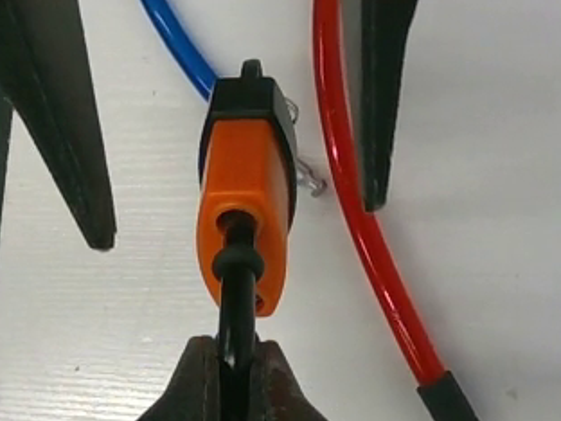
Input: Is the point at 441,322 nearer to the camera than the point at 8,107, or the other way round?
Output: When the point at 8,107 and the point at 441,322 are compared by distance to the camera, the closer is the point at 441,322.
Input: How far apart, point to point, are the point at 304,180 and the point at 360,53? Report lengths in m.
Output: Measured in 3D, the distance from the point at 304,180 to the point at 360,53 is 0.175 m.
Input: The point at 536,267 or the point at 360,53: which one is nearer the camera?
Output: The point at 536,267 and the point at 360,53 differ in depth, and the closer of them is the point at 360,53.
Input: Given 0.2 m, is the point at 304,180 nearer the camera than that?
Output: No.
